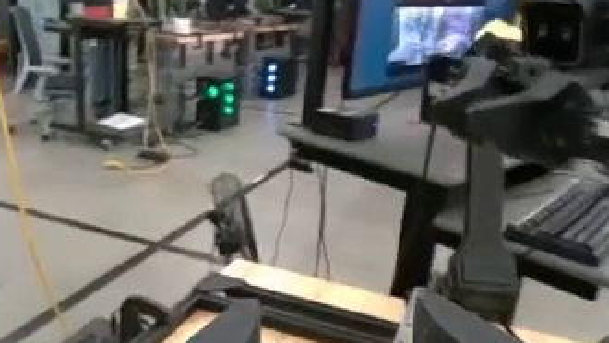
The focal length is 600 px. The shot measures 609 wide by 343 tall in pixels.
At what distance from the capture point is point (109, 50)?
4.707m

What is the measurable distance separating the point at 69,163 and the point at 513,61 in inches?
161.76

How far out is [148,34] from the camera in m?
4.656

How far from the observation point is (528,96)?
38.1 cm

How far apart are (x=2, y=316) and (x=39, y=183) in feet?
5.197

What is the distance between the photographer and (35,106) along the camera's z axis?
5112 mm

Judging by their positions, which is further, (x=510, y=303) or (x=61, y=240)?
(x=61, y=240)

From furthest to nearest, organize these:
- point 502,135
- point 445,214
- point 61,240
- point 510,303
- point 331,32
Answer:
point 61,240 → point 331,32 → point 445,214 → point 510,303 → point 502,135

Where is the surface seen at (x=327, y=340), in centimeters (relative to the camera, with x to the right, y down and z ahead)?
(3.0, 22.5, 78.5)

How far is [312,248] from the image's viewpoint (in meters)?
3.093

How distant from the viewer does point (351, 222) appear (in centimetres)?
346.5

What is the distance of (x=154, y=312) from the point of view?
0.773m

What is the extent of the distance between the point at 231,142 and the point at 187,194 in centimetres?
131.4

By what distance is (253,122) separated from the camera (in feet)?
18.622

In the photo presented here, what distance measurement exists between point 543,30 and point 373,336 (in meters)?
0.495

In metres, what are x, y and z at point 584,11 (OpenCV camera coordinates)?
(0.179, -0.102, 0.398)

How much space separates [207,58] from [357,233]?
2874mm

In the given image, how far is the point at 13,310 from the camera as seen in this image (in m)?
2.297

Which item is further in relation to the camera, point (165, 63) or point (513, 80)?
point (165, 63)

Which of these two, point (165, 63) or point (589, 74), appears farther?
point (165, 63)

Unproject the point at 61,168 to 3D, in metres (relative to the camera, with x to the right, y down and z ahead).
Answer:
(-1.646, -0.017, 3.980)

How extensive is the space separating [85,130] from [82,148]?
0.532 feet

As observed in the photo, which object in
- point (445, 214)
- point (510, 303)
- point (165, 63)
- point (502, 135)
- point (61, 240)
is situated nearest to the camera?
point (502, 135)
